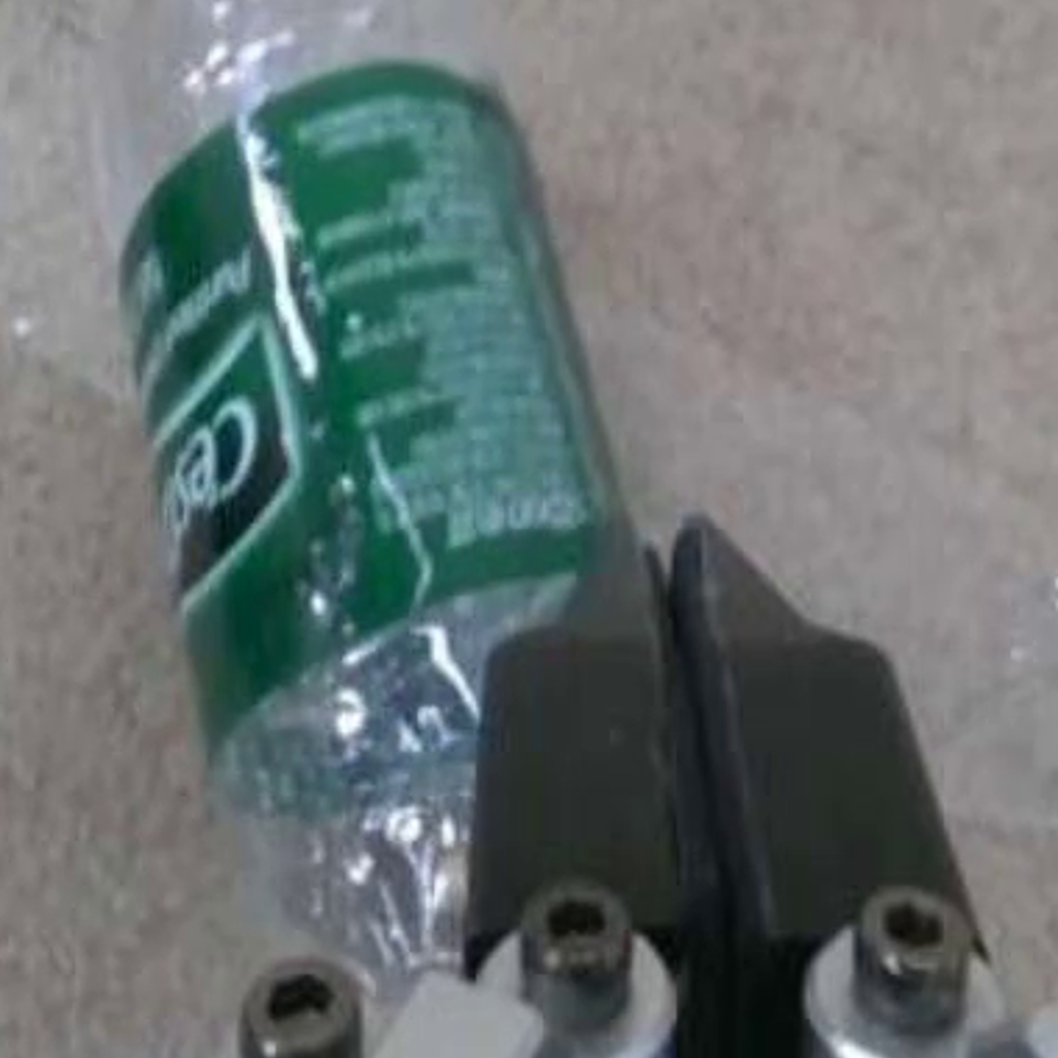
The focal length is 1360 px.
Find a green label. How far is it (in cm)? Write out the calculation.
Pixel: (371, 419)
Edges: (155, 440), (569, 329)
Span in pixels = √((569 − 155)² + (440 − 329)²) = 429 px
Real span ≈ 5.5 cm
Depth = focal length × real span ÷ span in pixels = 1360 × 5.5 ÷ 429 = 17.4 cm
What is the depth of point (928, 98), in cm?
26.1
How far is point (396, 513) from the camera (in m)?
0.161
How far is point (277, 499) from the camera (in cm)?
16.5
